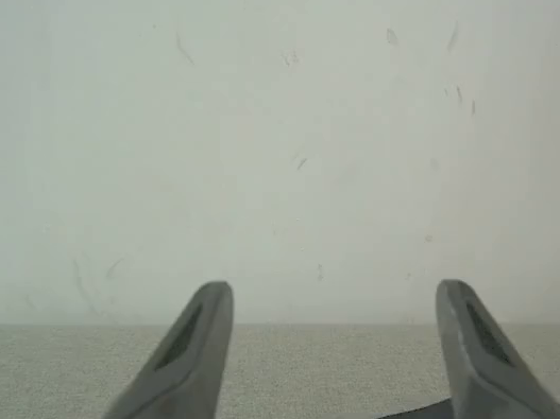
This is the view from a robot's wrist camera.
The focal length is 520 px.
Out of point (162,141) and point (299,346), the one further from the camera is point (162,141).
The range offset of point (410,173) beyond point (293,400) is 20.8 cm.
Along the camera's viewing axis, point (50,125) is 54.2 cm out.
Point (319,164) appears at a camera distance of 56.0 cm.
